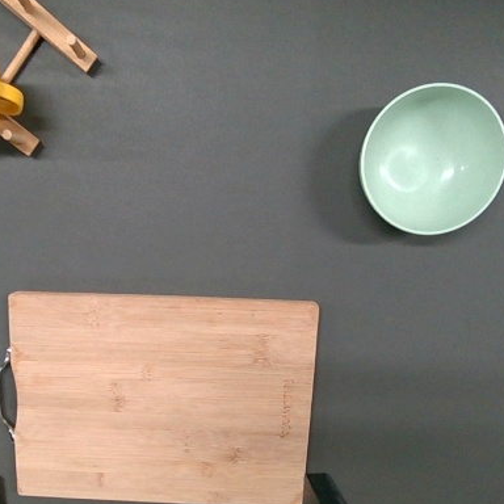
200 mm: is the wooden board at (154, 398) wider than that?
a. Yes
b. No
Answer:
a
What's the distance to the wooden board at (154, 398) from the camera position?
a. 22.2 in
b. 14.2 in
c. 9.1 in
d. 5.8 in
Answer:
a
